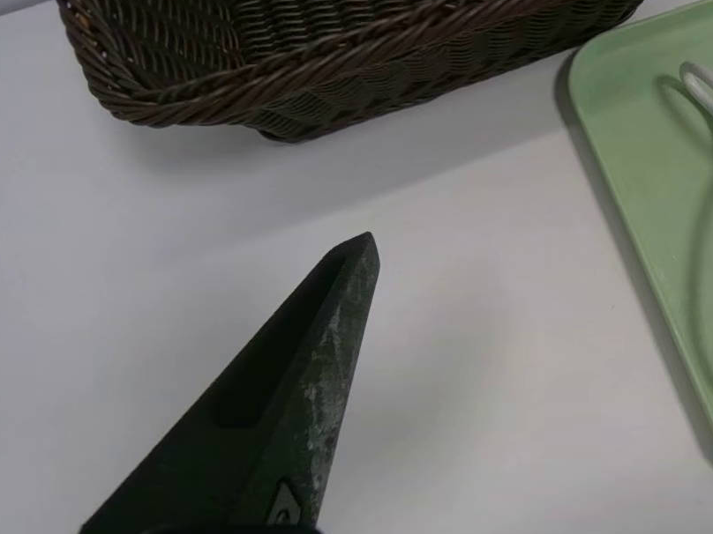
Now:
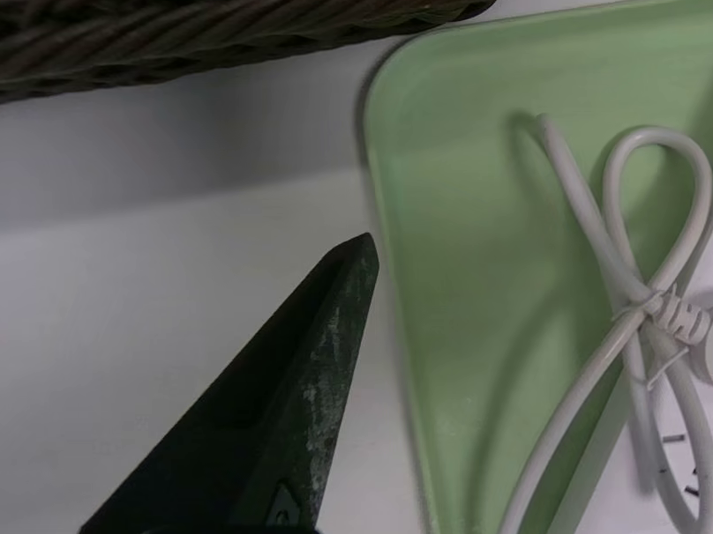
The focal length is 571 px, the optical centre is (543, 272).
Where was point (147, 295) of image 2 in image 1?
[440, 232]
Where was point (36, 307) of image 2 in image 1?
hidden
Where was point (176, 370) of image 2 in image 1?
[468, 276]
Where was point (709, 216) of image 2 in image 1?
out of view
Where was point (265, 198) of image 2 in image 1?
[507, 158]
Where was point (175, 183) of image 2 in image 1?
[447, 160]
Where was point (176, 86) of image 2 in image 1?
[437, 104]
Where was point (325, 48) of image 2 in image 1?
[529, 63]
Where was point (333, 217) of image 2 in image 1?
[554, 160]
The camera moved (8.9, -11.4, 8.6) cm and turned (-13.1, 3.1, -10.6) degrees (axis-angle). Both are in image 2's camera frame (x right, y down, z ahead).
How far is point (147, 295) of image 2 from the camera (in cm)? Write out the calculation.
In image 1: (440, 232)
Lens distortion: small
With the camera's turn undone = (440, 232) rotated by (13.1, -3.1, 10.6) degrees = (424, 73)
Shift in x = 424 - 147 = 277 px
Pixels from centre = 424 - 543 = -119 px
Depth = (focal length · move right - pixels from centre · move ahead) / shift = (571 · 8.9 - (-119) · 8.6) / 277 = (5081.9 - (-1023.4)) / 277 = 6105.3 / 277 = 22.0 cm
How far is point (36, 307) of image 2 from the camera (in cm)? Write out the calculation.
In image 1: hidden, so can't triangulate
Depth by eye ≈ 21.4 cm
